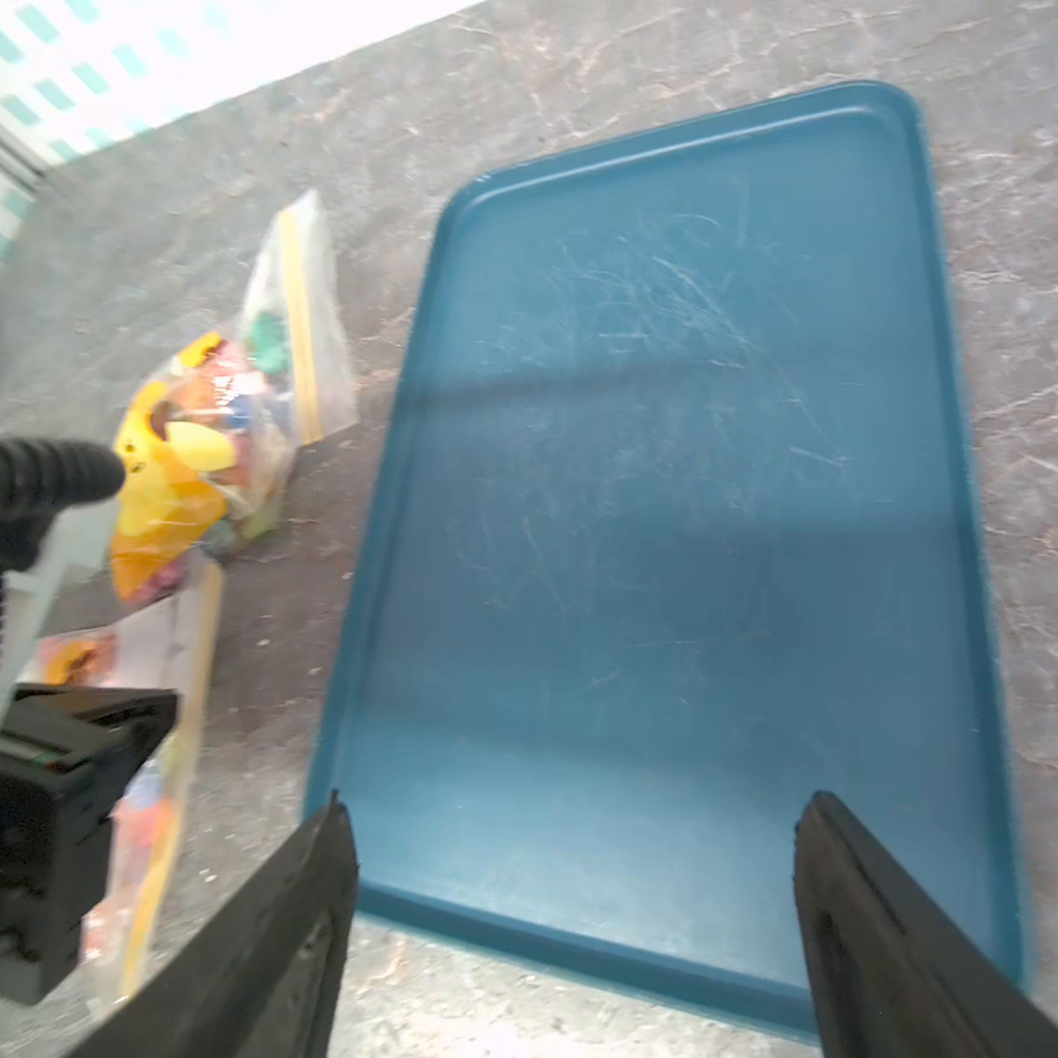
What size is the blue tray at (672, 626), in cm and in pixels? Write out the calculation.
Actual size ~ 40.4 cm
Edges: (582, 149), (684, 1005)
Size in the image = sqrt((684 - 582)**2 + (1005 - 149)**2) = 862 px
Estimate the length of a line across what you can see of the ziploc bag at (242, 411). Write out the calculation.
Actual size ~ 21.0 cm
Edges: (112, 576), (334, 295)
Size in the image = sqrt((334 - 112)**2 + (576 - 295)**2) = 358 px
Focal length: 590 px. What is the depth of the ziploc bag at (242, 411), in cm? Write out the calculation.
Distance = focal length * actual size / size in the image = 590 * 21.0 / 358 = 34.6 cm
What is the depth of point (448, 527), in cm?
30.5
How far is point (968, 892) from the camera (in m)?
0.186
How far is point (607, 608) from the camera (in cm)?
26.0
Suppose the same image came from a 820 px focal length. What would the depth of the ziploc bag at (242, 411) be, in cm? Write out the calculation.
Distance = focal length * actual size / size in the image = 820 * 21.0 / 358 = 48.1 cm
